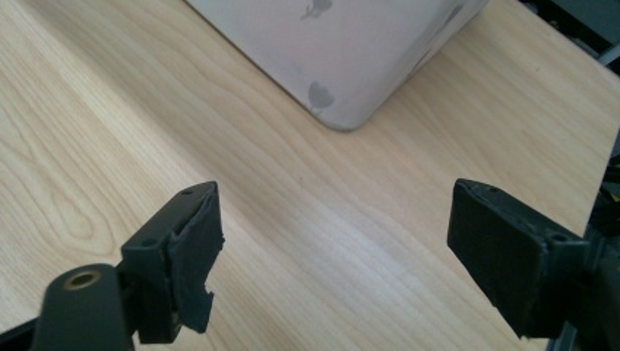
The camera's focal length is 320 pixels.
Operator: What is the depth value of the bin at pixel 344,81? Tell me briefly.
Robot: The bin at pixel 344,81 sits about 19.0 cm away.
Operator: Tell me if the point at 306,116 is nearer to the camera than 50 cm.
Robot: yep
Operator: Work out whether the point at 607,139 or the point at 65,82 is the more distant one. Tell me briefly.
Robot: It's the point at 607,139.
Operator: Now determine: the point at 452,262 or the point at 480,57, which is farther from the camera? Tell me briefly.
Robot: The more distant is the point at 480,57.
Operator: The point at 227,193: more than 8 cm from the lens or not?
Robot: yep
